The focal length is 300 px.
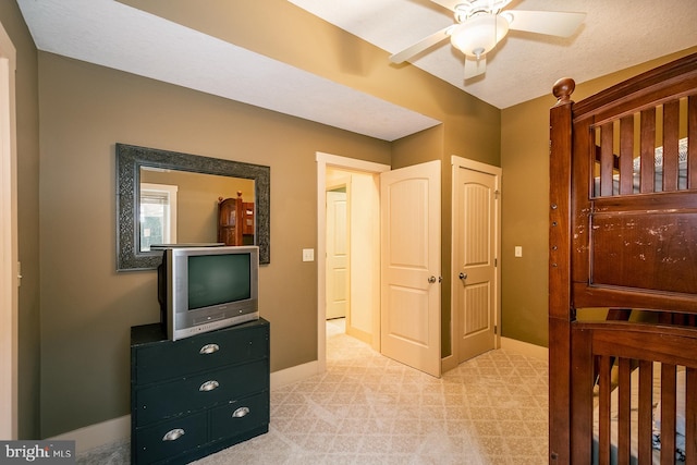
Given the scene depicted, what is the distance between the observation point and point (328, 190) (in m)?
4.42

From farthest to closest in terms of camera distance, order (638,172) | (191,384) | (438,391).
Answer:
(438,391) → (191,384) → (638,172)

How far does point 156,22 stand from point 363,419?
2699 millimetres

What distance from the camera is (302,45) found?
195 centimetres

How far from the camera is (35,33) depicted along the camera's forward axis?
1.57m

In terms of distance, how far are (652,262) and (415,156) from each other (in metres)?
2.38

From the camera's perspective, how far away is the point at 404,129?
2.97 metres

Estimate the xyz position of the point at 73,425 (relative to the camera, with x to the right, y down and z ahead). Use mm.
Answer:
(-1643, 1152, 1805)

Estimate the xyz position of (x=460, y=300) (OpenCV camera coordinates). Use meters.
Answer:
(1.12, 0.68, 3.03)

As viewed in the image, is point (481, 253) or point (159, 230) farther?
point (481, 253)

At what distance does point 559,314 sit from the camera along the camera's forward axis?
1.07 m

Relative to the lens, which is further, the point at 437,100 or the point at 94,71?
the point at 437,100

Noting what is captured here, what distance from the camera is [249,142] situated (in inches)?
97.7

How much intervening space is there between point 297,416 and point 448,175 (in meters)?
2.40

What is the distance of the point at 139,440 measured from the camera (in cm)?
161

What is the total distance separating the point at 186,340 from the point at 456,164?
105 inches

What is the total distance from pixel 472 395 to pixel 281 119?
2.82m

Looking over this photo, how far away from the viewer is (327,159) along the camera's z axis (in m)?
2.89

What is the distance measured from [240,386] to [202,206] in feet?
4.25

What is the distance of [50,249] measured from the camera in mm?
1747

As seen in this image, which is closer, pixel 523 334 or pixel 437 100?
pixel 437 100

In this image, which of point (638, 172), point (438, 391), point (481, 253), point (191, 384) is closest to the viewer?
point (638, 172)

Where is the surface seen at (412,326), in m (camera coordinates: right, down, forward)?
(0.63, 0.93, 3.01)
